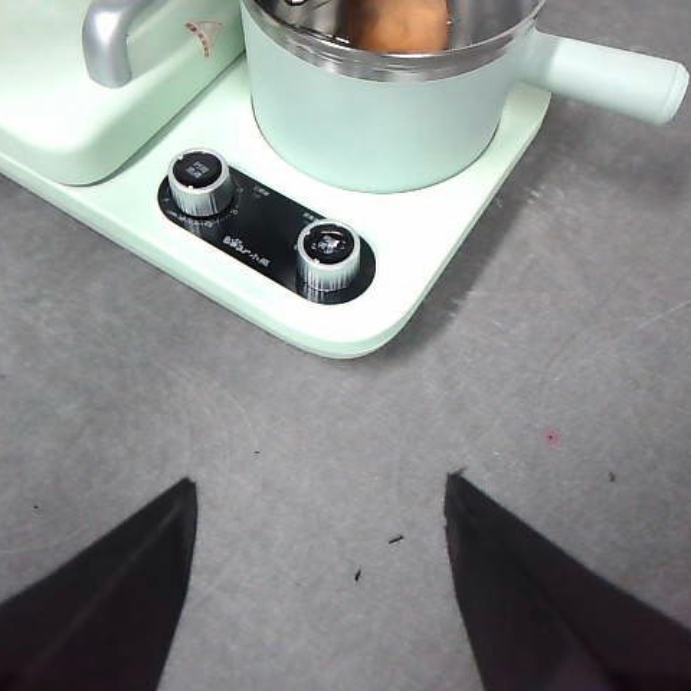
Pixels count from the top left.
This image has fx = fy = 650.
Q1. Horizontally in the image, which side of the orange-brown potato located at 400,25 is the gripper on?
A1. Left

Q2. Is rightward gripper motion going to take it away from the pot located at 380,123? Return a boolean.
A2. False

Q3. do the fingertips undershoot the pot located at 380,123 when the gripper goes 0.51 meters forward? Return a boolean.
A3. False

